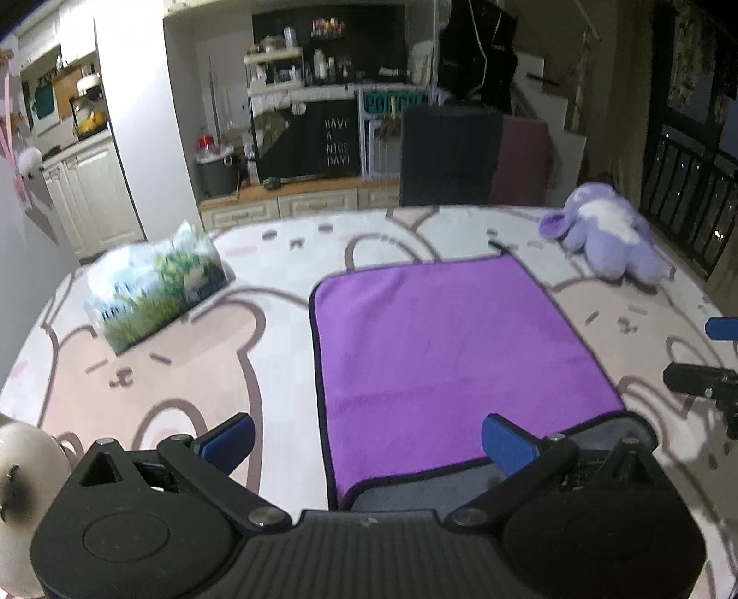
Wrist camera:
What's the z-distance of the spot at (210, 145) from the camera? roughly 1.744 metres
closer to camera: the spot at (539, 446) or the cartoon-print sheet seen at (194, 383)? the spot at (539, 446)
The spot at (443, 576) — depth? roughly 0.044 metres
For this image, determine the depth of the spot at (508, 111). roughly 1.624 metres
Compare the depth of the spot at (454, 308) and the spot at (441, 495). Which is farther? the spot at (454, 308)
